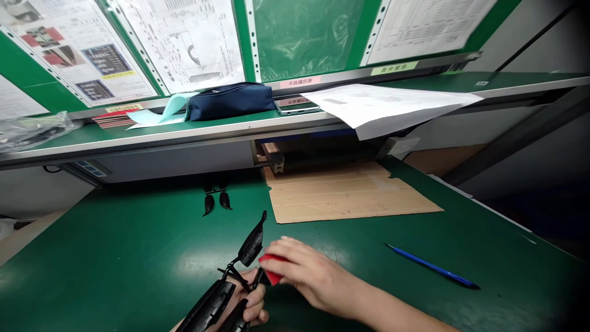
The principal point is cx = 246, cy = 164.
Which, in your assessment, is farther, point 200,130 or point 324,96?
point 324,96

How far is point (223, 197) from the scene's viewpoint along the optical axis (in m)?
0.60

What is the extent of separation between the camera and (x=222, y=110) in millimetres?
310

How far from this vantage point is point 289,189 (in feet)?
1.89

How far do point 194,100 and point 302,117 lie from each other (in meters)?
0.23

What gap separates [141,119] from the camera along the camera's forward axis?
376mm

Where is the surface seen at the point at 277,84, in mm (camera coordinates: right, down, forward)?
(83, -289, 394)

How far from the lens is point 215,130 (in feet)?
1.02

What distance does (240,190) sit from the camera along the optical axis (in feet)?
2.02

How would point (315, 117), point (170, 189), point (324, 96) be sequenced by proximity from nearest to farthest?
point (315, 117) < point (324, 96) < point (170, 189)

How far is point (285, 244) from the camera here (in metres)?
0.26

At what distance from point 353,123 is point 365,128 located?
2.51 inches

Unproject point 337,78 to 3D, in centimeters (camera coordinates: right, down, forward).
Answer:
(24.3, -31.0, 39.2)

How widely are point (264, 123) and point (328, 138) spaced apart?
0.48 m

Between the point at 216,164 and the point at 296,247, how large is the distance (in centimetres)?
55.7

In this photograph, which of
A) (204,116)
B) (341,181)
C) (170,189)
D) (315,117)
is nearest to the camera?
(315,117)

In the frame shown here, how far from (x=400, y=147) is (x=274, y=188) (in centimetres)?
54.3

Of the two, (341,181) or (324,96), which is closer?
(324,96)

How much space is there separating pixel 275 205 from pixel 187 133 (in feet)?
1.39

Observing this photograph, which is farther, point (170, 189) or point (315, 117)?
point (170, 189)

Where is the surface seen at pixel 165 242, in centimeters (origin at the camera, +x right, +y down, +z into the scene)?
(-26.9, 33.8, 47.5)

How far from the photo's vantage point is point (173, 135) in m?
0.32

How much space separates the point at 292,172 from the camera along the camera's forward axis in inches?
25.86
